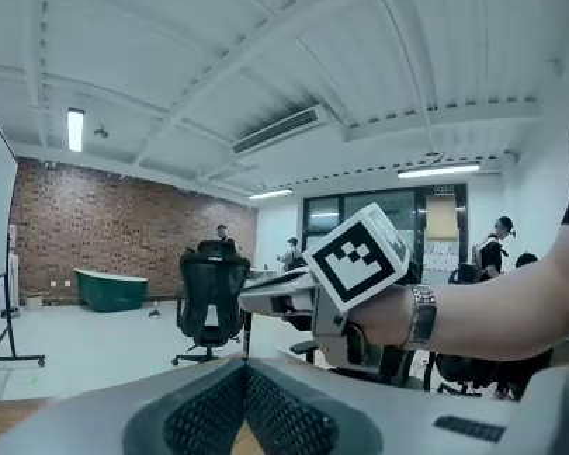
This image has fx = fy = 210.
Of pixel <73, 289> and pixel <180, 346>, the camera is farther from pixel <73, 289>.
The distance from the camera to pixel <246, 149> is 10 feet.
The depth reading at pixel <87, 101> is 6 feet.
